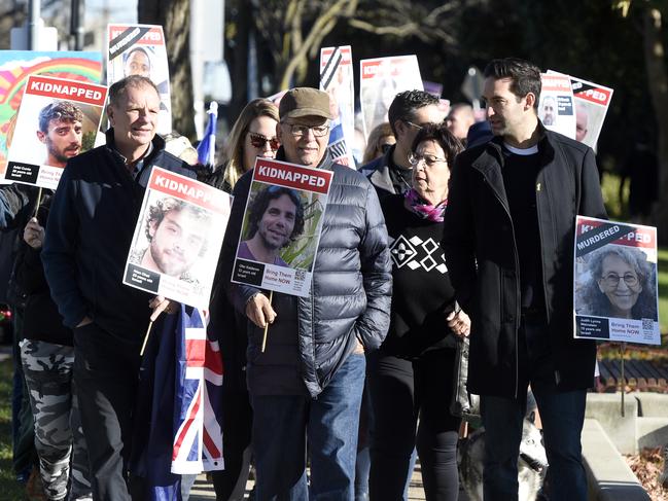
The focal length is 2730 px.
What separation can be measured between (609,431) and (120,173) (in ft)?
18.2

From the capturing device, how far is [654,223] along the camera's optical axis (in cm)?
5003

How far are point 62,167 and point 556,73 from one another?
4053 millimetres

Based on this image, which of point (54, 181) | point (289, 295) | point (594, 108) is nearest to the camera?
point (289, 295)

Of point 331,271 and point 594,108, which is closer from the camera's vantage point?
point 331,271

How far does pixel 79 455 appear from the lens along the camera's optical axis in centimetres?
1203

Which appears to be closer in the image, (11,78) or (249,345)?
(249,345)

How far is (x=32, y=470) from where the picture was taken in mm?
14172

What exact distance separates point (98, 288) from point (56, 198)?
0.44 metres

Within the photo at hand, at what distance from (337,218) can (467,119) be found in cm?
919

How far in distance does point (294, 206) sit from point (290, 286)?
0.33 meters

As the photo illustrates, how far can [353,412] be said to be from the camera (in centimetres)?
1070

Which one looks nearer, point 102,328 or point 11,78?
point 102,328

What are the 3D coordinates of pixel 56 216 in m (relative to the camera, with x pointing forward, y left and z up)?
(11.00, 1.12, 0.14)

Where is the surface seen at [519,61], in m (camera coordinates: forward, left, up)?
(10.89, -0.74, 0.76)

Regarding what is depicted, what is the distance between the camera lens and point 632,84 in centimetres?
5506

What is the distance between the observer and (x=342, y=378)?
10641 mm

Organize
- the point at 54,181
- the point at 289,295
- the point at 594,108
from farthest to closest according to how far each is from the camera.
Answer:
the point at 594,108
the point at 54,181
the point at 289,295

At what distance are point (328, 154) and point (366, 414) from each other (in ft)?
10.5

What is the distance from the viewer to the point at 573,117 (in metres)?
15.5

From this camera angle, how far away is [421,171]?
12.1m

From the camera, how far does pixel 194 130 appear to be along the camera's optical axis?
21.9 metres

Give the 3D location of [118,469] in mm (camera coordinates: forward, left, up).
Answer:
(11039, 870, -887)
